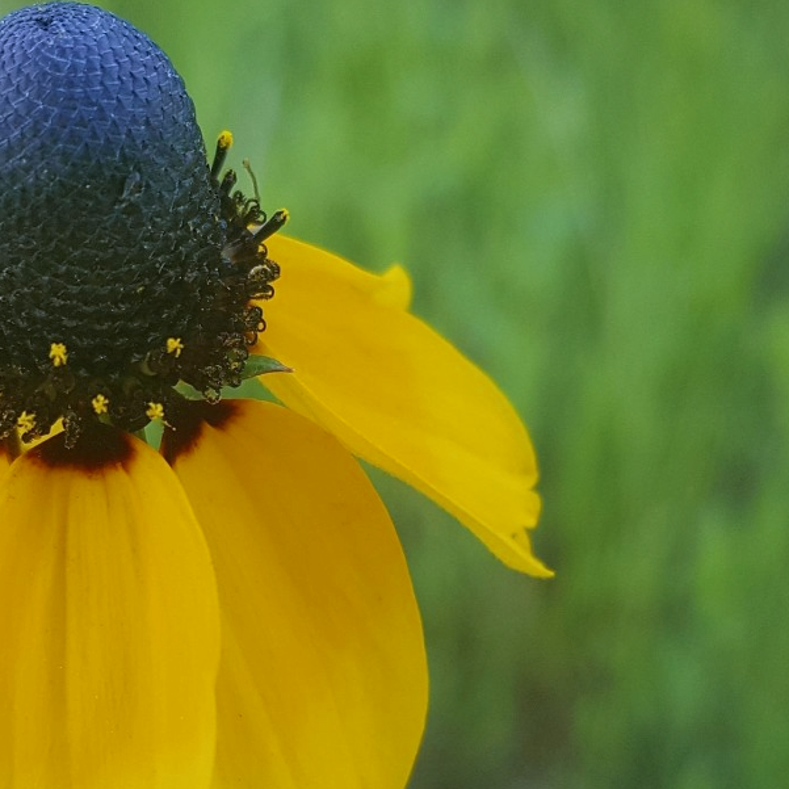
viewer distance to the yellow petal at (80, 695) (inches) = 3.9
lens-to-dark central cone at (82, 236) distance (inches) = 3.9
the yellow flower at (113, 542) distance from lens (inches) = 3.9
